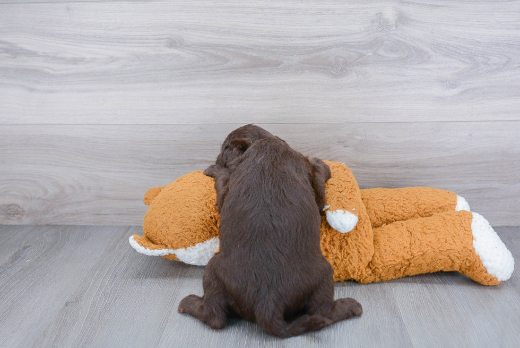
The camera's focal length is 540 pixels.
**Along the viewing direction, how far away is the brown puppy at pixel column 269, row 244?
[a] 65.0 centimetres
[b] 30.9 centimetres**
[a]

**Checking: how far is the stuffed animal from my camera right now?
[a] 35.1 centimetres
[b] 72.2 centimetres**
[b]

**How far does the camera sit from the point at column 101, row 290?
[a] 49.5 centimetres
[b] 31.7 centimetres
[c] 77.2 centimetres**
[c]

**Depth of the point at column 443, row 162 from the viewer?
[a] 90.0 centimetres
[b] 29.8 centimetres
[c] 51.8 centimetres**
[a]

